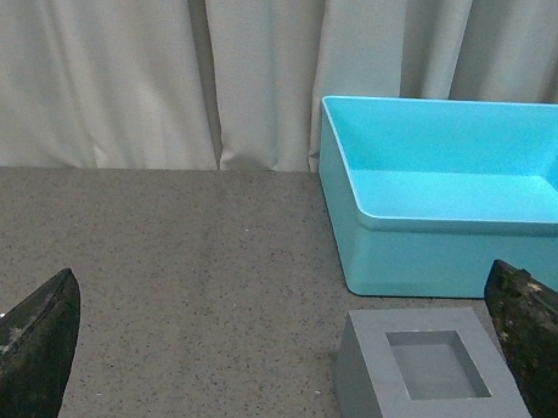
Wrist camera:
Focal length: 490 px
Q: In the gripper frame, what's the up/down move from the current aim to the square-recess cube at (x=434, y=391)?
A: down 19.8 centimetres
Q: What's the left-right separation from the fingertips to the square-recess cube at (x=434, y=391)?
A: right 12.1 centimetres
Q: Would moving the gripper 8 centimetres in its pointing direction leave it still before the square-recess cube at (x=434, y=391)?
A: yes
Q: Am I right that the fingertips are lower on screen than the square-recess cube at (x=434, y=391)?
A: no
